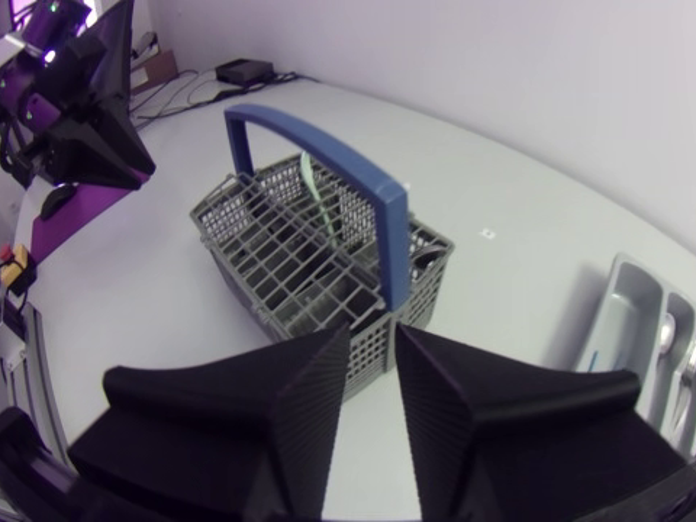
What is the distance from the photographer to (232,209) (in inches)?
12.26

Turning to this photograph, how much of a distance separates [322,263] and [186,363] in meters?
0.212

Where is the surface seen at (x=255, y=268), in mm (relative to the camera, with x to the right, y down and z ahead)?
(-72, 7, 250)

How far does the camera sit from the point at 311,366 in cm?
6.3

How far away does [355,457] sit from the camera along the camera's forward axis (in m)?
0.259

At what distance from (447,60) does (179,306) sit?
0.662 metres

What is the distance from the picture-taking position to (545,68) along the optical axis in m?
0.433

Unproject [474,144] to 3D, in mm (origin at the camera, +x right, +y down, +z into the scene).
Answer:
(251, -233, 594)

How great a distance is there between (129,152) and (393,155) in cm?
44.8

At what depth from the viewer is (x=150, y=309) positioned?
37.9cm

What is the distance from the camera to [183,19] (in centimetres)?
131.2

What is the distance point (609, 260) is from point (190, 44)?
205.0 cm

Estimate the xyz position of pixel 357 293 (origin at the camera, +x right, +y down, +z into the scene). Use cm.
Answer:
(0.6, 2.2, 22.7)

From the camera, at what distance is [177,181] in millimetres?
574

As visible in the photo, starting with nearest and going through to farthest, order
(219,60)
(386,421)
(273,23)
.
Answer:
(386,421) → (273,23) → (219,60)

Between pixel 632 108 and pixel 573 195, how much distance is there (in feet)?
0.660

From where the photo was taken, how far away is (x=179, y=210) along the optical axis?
51.2 centimetres

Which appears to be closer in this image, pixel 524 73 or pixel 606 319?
pixel 606 319

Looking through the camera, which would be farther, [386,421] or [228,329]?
[228,329]

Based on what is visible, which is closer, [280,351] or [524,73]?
[280,351]

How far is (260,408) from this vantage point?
0.131 feet

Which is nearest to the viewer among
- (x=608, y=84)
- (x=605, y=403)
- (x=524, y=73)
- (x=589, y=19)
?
(x=605, y=403)

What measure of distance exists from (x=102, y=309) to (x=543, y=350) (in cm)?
57.7
